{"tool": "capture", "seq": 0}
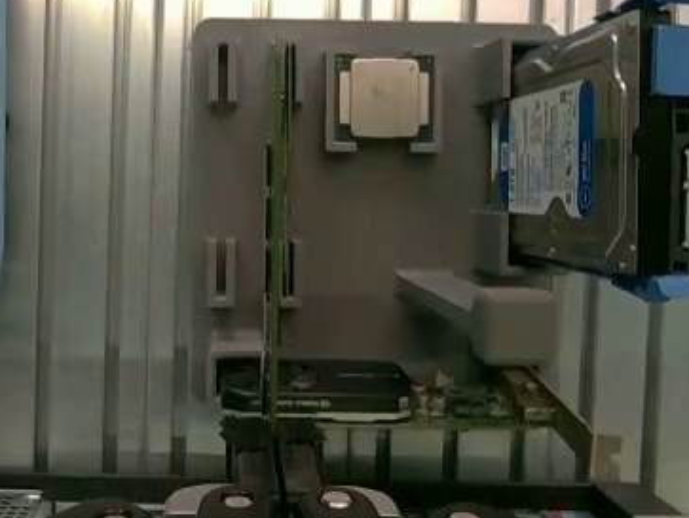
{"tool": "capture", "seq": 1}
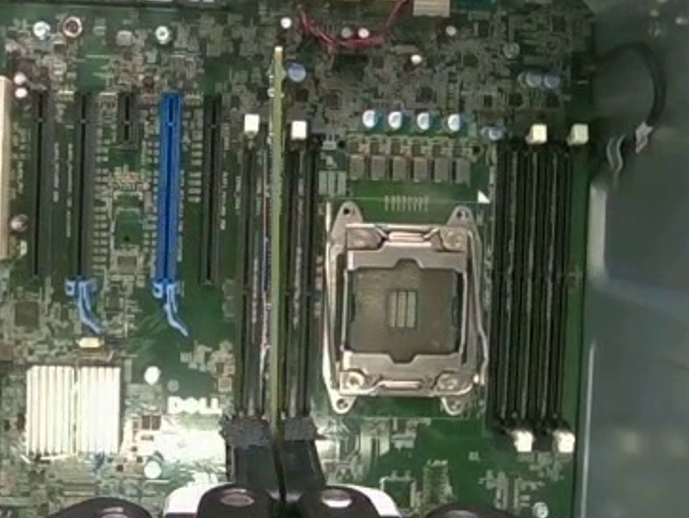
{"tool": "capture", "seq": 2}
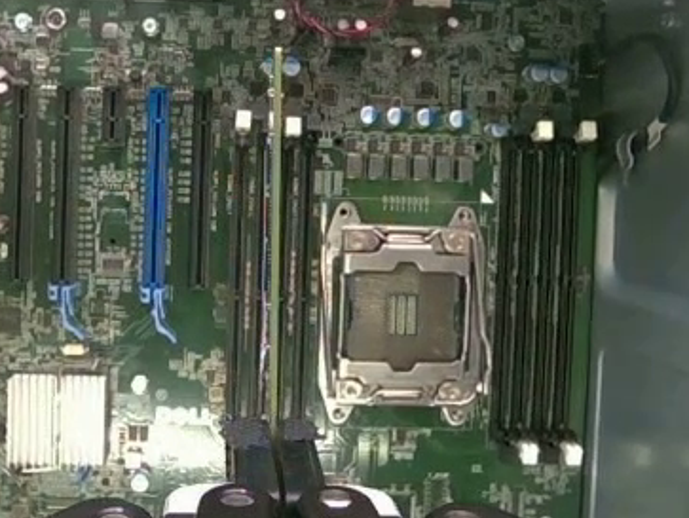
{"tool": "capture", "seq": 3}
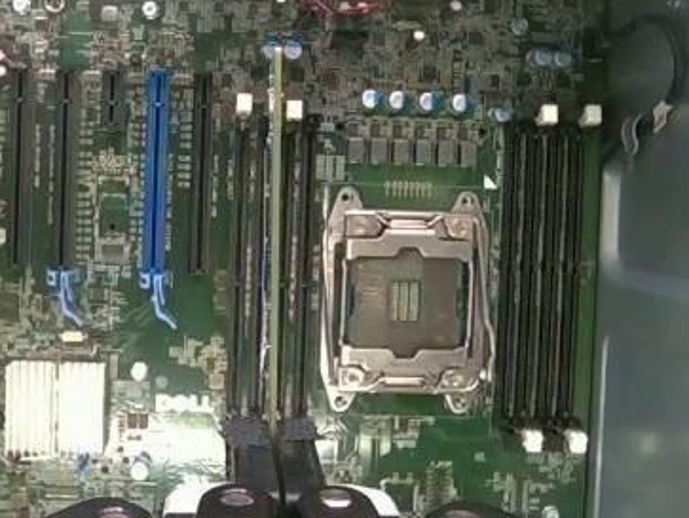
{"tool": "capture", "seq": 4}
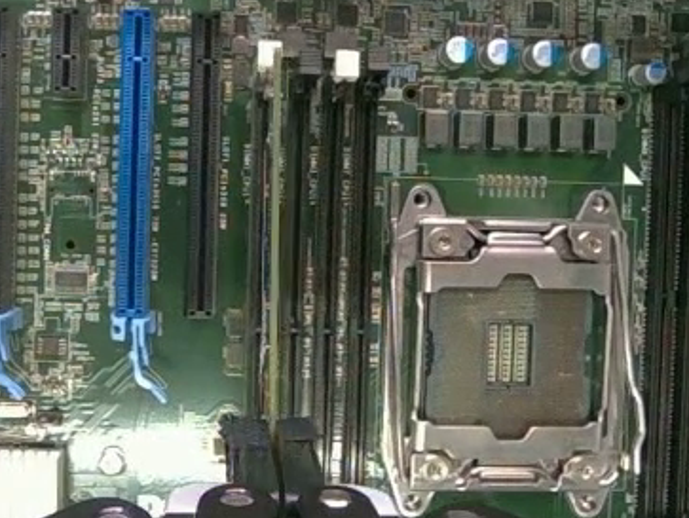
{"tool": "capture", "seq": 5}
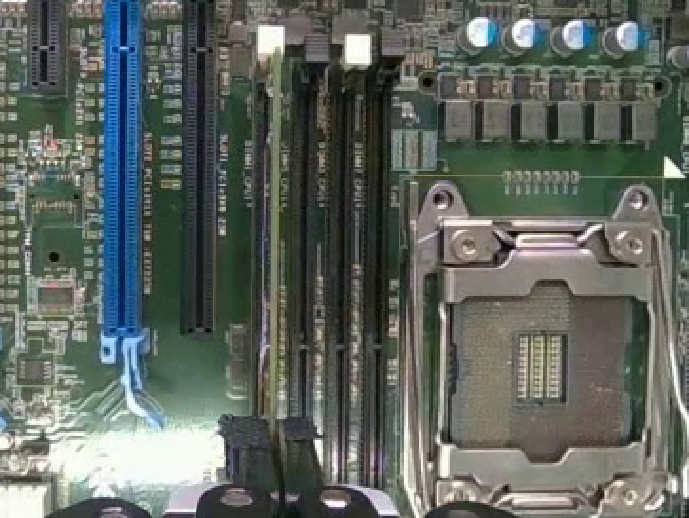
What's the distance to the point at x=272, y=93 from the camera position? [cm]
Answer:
19.7
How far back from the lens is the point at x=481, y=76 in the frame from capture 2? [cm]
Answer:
36.2
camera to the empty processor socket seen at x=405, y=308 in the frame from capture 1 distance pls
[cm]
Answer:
37.3
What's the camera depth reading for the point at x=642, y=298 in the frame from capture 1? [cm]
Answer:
34.6
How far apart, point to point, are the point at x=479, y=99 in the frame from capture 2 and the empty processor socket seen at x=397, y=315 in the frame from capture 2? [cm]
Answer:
11.0
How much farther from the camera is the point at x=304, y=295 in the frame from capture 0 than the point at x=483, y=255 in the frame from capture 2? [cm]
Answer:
6.1
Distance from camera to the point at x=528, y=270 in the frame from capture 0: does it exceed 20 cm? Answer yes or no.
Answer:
yes
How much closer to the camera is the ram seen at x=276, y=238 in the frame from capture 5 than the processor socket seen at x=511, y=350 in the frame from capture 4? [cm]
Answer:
3.8
